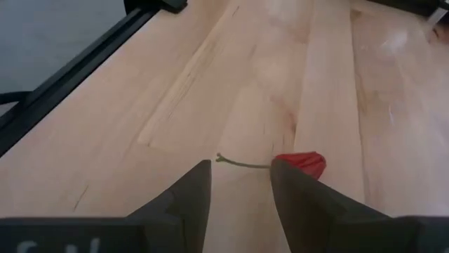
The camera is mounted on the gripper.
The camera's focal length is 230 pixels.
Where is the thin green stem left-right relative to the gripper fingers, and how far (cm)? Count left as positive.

1.2

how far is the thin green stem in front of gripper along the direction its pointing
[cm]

2.4

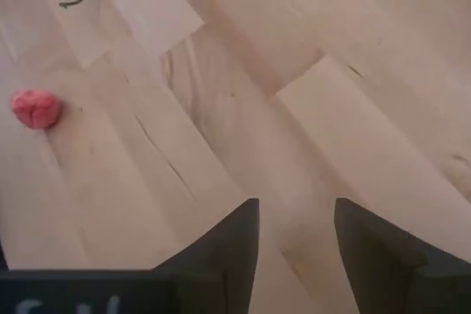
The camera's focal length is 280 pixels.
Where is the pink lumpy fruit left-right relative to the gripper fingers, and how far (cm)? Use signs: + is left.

17.1

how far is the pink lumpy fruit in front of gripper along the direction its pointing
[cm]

9.3

